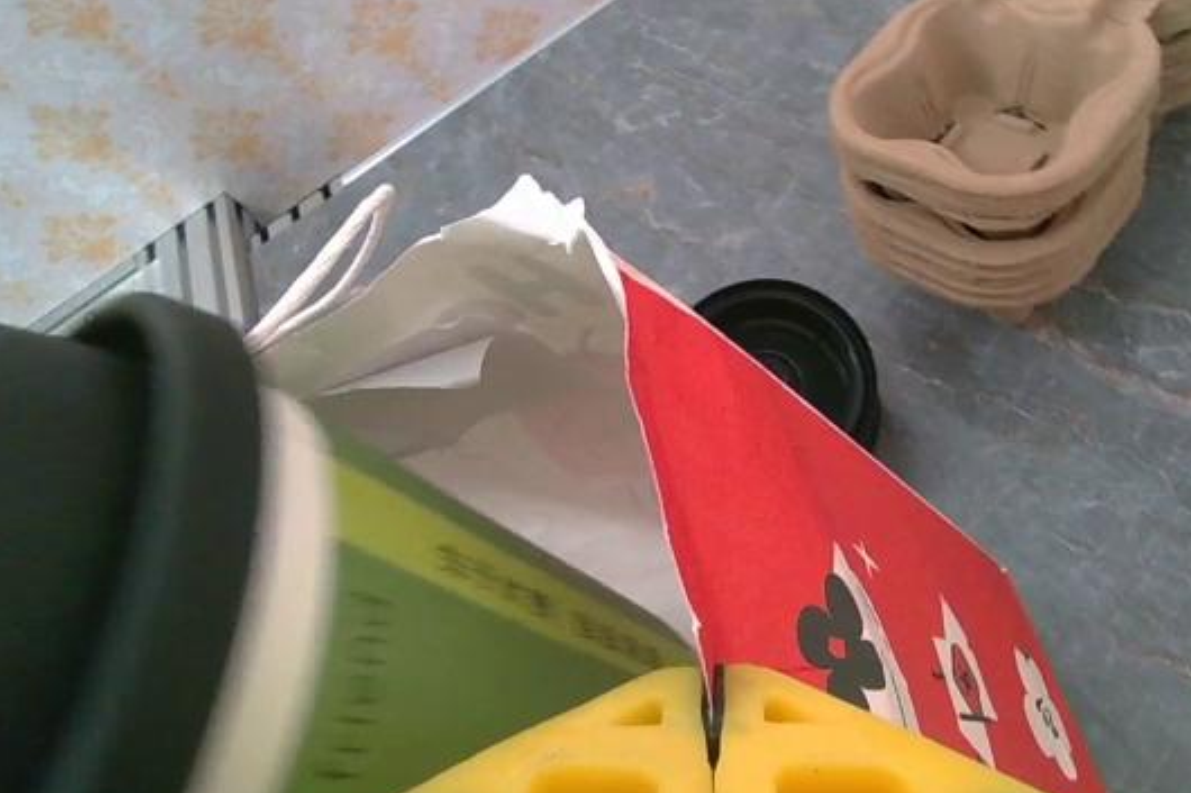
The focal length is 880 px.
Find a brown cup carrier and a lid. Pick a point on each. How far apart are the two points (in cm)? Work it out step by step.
Brown cup carrier: at (992, 120), depth ≈ 36.2 cm
Lid: at (792, 331), depth ≈ 37.6 cm
Offset across the image ≈ 11.9 cm
Depth offset = 37.6 − 36.2 = 1.4 cm
Straight-line distance = √(offset across the image² + depth offset²) = √(11.9² + 1.4²) = 12.0 cm
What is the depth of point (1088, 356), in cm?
37.6
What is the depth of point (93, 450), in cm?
7.5
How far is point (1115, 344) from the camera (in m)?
0.37
